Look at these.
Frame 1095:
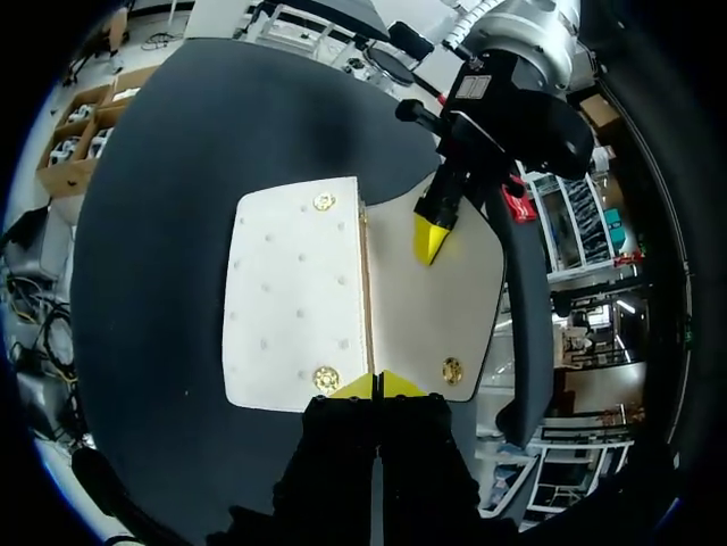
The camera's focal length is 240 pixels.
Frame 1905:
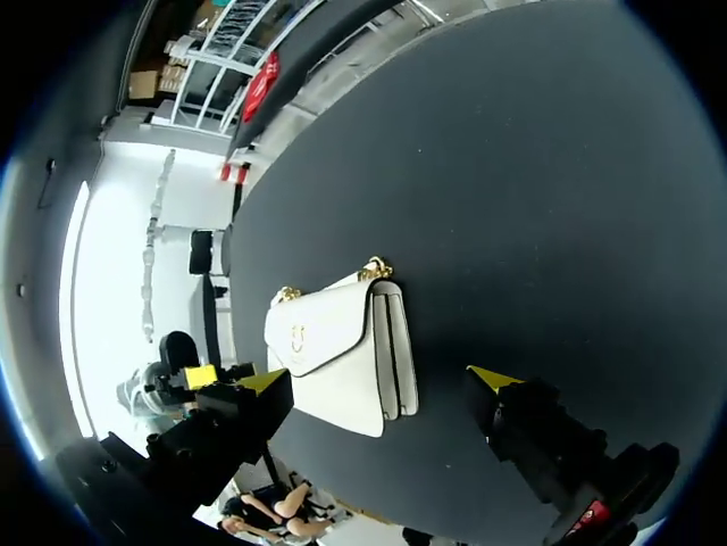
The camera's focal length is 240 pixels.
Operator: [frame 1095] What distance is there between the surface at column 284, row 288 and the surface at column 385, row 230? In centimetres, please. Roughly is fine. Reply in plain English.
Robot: Around 11 cm.
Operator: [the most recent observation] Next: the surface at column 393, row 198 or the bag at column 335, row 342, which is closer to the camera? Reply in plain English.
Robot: The bag at column 335, row 342, I think.
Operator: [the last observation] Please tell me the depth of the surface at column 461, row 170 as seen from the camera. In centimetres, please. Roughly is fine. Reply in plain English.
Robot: Close to 19 cm.
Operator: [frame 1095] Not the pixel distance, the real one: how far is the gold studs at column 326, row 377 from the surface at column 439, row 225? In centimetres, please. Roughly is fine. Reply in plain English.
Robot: 14 cm
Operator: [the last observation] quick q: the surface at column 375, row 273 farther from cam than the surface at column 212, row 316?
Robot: No
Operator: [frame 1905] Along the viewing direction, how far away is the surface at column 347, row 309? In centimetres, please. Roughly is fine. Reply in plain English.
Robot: Somewhere near 20 cm.
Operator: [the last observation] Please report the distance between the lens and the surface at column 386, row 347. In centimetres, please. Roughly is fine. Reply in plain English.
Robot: Its depth is about 20 cm.
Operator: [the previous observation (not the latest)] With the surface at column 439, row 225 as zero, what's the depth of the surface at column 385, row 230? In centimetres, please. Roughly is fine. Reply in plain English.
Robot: 6 cm more distance.
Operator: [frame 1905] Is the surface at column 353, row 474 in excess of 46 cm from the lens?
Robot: No
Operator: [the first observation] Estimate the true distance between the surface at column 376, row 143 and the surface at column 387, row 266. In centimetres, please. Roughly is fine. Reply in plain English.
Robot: They're about 32 cm apart.
